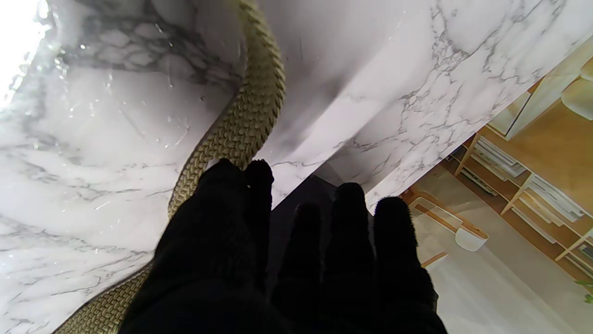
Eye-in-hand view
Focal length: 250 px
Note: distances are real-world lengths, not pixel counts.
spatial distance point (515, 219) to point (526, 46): 373 mm
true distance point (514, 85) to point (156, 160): 442 mm
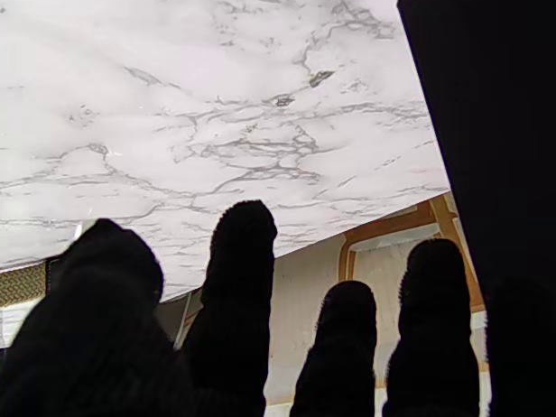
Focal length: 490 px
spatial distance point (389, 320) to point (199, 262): 239 mm
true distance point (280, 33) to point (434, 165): 234 mm
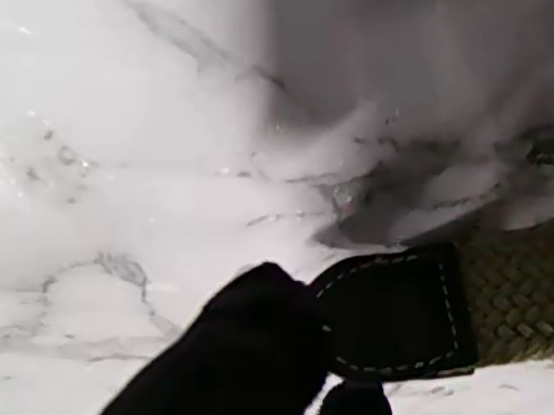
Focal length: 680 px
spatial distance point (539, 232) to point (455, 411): 121 mm
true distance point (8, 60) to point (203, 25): 31 mm
